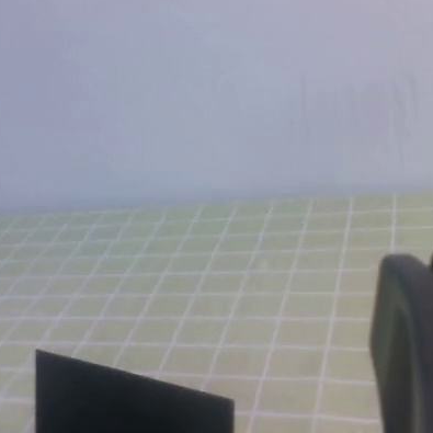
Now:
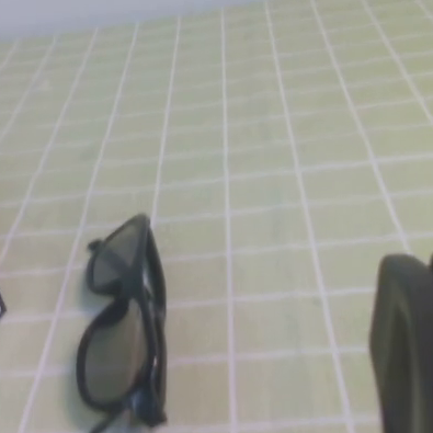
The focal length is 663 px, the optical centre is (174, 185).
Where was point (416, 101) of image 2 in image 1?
out of view
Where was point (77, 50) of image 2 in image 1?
[292, 228]
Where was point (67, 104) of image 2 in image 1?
[286, 295]
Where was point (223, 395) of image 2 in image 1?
out of view
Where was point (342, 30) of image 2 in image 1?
out of view
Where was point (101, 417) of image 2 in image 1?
out of view
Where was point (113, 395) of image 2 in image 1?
out of view
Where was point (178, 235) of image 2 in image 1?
out of view
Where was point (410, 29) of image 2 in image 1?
out of view
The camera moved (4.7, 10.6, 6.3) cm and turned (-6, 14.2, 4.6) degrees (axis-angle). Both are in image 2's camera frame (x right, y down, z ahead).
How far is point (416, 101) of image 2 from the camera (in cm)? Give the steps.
In image 1: out of view, so can't triangulate
Estimated depth ~ 47.9 cm
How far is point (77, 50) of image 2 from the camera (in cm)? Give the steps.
In image 1: (292, 228)
Lens distortion: small
Without the rotation = (292, 228) rotated by (6, -14.2, -4.6) degrees = (127, 155)
Disparity in y = 155 - 50 = 105 px
Pixels from centre = 155 - 185 = -30 px
Depth = (focal length * move down - pixels from centre * move ahead) / disparity = (663 * 10.6 - (-30) * 6.3) / 105 = (7027.8 - (-189)) / 105 = 7216.8 / 105 = 68.7 cm
